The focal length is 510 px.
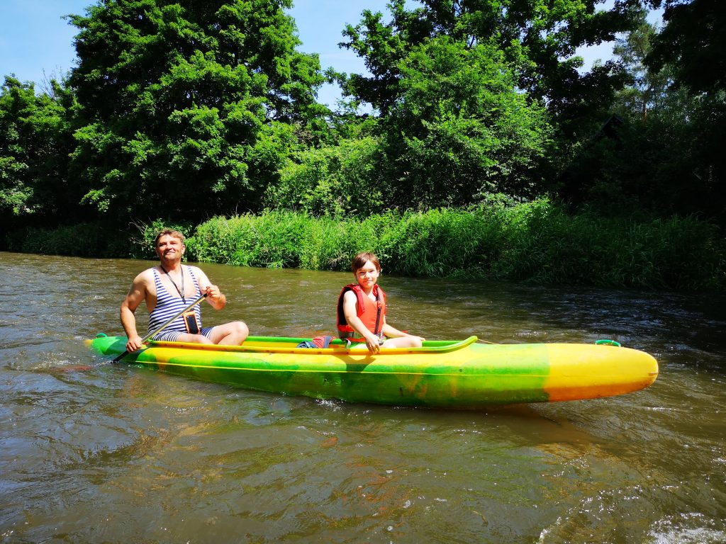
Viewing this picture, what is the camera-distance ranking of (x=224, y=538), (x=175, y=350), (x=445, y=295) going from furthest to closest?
(x=445, y=295) → (x=175, y=350) → (x=224, y=538)

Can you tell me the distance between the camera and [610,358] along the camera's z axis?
10.7 feet

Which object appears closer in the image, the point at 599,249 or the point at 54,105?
the point at 599,249

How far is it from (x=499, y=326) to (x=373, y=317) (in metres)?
2.90

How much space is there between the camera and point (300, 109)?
2355 centimetres

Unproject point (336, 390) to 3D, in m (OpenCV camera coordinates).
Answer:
(-0.20, 0.89, 3.87)

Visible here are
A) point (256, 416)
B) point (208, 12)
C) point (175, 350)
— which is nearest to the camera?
point (256, 416)

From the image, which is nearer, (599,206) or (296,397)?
(296,397)

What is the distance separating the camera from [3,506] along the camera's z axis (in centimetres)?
244

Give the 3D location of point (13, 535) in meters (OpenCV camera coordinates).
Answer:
(-1.51, 1.14, 2.22)

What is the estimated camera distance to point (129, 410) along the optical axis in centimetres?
374

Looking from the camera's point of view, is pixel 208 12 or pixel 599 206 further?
pixel 208 12

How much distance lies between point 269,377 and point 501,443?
6.01ft

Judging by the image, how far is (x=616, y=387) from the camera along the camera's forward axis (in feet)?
10.7

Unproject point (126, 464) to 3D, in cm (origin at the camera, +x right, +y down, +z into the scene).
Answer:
(-133, 108, 289)

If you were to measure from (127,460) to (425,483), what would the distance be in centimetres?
170

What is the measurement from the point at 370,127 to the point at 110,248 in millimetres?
11530

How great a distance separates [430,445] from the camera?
316cm

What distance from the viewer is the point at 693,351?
525 cm

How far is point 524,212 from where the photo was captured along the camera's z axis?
13133mm

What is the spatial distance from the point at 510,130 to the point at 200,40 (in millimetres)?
12047

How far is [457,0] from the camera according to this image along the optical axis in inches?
870

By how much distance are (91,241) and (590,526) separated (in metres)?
22.9
